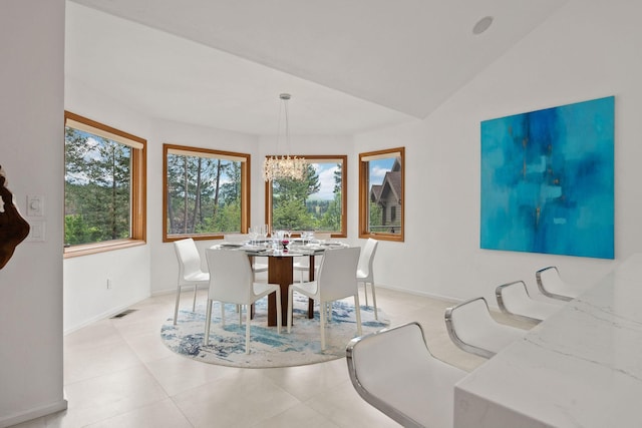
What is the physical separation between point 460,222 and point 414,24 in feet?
7.67

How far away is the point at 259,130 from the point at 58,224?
12.4 feet

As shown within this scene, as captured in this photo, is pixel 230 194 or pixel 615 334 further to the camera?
pixel 230 194

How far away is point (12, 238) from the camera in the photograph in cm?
129

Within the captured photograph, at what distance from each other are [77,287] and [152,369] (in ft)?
4.94

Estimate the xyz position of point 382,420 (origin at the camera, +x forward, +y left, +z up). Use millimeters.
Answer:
(1928, -338, -1131)

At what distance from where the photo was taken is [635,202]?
305 centimetres

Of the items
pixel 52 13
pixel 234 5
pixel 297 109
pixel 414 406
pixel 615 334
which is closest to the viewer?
pixel 615 334

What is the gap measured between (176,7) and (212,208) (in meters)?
3.45

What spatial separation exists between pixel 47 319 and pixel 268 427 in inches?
54.7

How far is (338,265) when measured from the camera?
9.71 ft

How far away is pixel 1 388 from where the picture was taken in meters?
1.85

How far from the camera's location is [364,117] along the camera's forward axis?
4824 millimetres

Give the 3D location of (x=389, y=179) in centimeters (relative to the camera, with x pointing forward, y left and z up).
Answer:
(539, -105, 52)

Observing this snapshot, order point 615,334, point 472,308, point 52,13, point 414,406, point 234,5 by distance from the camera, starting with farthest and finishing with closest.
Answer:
point 234,5
point 52,13
point 472,308
point 414,406
point 615,334

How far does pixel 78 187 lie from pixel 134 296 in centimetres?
145

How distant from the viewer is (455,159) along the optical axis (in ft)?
14.4

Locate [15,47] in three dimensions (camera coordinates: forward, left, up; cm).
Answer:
(188, 163, 89)

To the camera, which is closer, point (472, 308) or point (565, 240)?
point (472, 308)

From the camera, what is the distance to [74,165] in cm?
365

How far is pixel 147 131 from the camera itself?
4629mm

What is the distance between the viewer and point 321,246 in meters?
3.82

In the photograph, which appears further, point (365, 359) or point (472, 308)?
point (472, 308)
